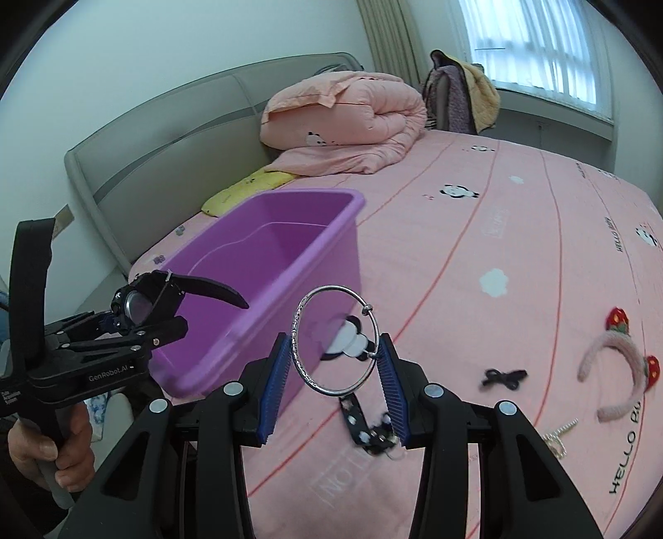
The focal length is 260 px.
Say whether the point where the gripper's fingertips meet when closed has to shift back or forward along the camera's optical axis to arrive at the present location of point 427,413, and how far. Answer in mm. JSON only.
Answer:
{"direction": "back", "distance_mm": 61}

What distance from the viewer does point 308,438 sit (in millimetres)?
292

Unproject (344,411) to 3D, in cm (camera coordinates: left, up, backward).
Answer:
(-1.3, -15.6, -28.3)

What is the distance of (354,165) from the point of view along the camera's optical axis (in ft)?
3.052

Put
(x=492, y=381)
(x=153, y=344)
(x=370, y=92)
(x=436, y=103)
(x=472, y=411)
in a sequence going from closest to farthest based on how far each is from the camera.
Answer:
(x=472, y=411)
(x=153, y=344)
(x=492, y=381)
(x=370, y=92)
(x=436, y=103)

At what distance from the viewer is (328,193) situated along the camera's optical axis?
39.6 cm

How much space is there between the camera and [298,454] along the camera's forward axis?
27.6cm

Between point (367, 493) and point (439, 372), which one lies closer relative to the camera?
point (367, 493)

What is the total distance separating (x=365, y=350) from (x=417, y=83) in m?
2.345

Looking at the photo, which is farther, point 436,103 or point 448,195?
point 436,103

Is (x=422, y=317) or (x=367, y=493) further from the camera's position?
(x=422, y=317)

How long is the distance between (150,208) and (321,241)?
1.011m

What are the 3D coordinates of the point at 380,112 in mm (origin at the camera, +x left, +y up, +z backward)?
(-209, 750, -931)

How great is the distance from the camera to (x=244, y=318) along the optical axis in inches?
8.50

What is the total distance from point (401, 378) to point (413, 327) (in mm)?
324

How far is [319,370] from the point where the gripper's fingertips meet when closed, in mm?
264

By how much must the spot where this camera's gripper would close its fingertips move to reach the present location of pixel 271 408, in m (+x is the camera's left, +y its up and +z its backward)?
(0.022, -0.006, 0.052)

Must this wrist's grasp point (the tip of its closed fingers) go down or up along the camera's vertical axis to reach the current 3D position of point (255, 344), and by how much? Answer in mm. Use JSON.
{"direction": "down", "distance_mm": 23}

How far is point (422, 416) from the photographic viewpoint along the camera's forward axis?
6.7 cm

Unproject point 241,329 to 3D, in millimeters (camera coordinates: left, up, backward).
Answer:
(79, -40, -209)

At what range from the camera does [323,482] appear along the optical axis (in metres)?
0.242

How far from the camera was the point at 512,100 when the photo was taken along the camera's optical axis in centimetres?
136.4

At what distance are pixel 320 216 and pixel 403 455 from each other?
1.282 feet

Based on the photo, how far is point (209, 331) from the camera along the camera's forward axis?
43.1cm

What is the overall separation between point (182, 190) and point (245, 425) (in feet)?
3.889

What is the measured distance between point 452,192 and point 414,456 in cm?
72.1

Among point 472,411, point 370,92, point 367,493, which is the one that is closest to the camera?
point 472,411
